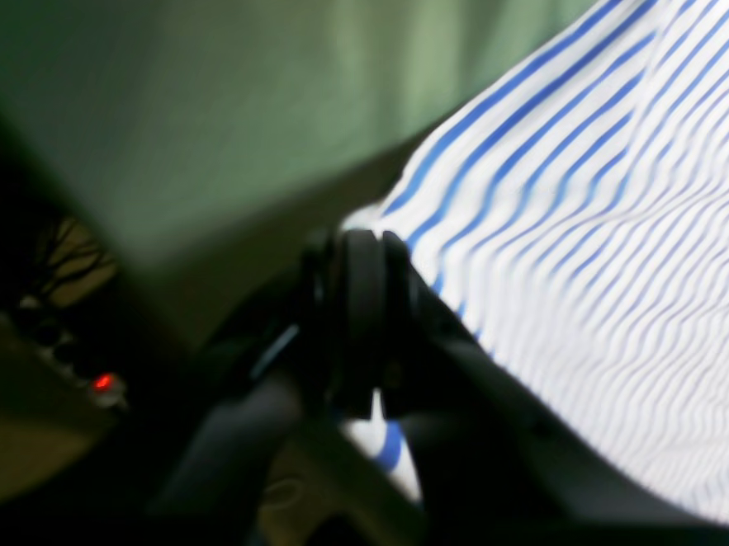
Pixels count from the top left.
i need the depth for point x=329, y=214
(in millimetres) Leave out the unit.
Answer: 205
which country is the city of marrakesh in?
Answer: Marrakesh is in Morocco.
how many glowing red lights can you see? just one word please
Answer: one
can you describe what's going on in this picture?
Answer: A dark gripper is positioned at the edge of a piece of striped cloth lying on a green surface. Past the edge of the surface, the area below is dark and blurry, with some cables and a small light visible.
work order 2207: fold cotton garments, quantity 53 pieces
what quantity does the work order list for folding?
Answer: The work order lists 53 pieces.
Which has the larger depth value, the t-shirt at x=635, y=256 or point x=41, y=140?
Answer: t-shirt at x=635, y=256
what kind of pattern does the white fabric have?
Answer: It has blue stripes running across it.
